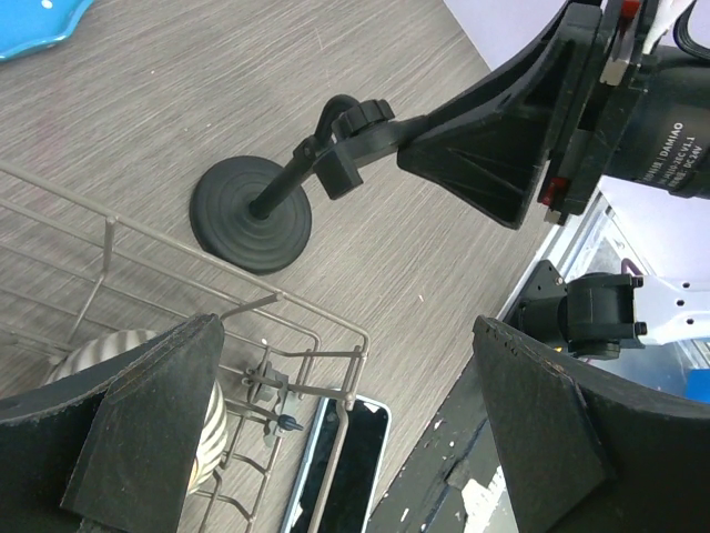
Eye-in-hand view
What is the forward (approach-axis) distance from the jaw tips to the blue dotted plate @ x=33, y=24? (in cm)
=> 28.1 cm
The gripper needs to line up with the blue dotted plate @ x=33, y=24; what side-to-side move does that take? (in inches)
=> 9.7 in left
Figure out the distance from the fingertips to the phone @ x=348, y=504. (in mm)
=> 308 mm
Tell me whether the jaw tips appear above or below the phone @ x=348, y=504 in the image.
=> above
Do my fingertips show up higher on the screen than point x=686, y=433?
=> yes
